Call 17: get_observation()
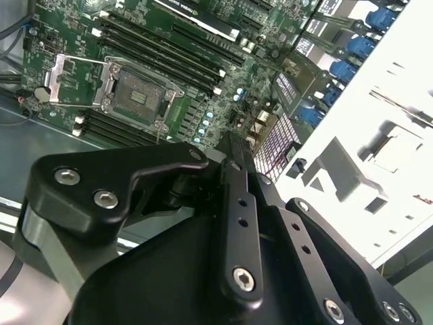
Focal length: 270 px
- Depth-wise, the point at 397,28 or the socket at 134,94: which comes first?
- the point at 397,28
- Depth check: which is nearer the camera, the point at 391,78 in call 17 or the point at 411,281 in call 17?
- the point at 391,78 in call 17
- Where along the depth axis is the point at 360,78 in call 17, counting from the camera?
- 17.6 cm
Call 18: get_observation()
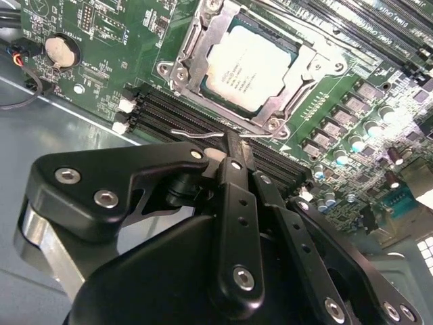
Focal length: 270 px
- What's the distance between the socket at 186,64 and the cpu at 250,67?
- 4.1 cm
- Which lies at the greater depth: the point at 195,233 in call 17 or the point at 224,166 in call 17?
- the point at 224,166 in call 17
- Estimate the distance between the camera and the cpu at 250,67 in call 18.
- 16.2 cm
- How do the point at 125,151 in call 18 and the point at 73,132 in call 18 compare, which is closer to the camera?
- the point at 125,151 in call 18
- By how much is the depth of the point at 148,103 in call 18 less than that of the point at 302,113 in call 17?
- 3.3 cm
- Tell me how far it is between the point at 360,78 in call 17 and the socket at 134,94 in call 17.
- 26.0 cm
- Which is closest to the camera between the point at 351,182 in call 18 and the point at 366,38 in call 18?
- the point at 366,38 in call 18
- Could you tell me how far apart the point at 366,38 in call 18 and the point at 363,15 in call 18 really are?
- 1.2 cm
